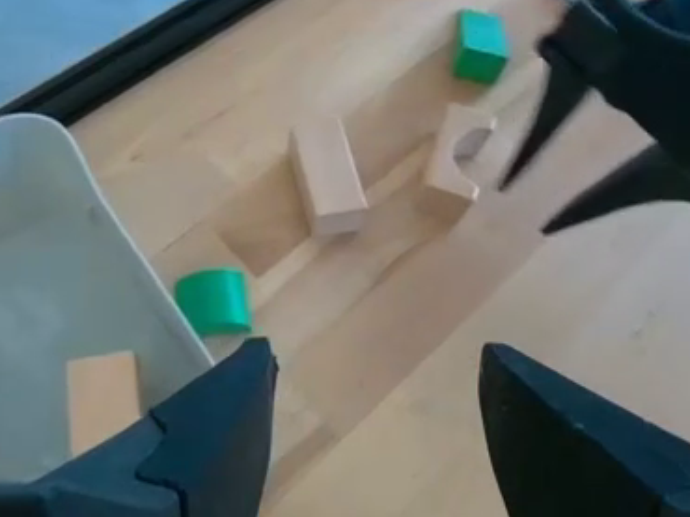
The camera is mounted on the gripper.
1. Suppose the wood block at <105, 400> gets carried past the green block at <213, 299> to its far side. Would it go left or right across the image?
Right
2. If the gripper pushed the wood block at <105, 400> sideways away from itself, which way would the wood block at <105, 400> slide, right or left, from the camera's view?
Left
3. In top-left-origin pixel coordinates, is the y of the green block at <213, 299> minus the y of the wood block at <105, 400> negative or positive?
Negative
